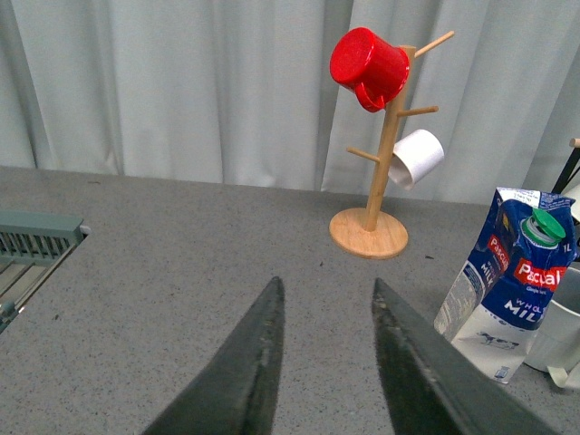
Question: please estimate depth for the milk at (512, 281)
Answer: 0.307 meters, roughly.

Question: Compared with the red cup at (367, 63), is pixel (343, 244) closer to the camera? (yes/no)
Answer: no

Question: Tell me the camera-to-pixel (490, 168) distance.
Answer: 0.678 meters or so.

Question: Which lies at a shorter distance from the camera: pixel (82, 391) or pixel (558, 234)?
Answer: Pixel (558, 234) is in front.

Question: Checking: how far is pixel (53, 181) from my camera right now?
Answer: It's roughly 0.697 meters from the lens.

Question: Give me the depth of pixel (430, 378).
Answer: About 0.066 meters from the camera.

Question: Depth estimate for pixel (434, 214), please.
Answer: Depth: 0.680 meters.

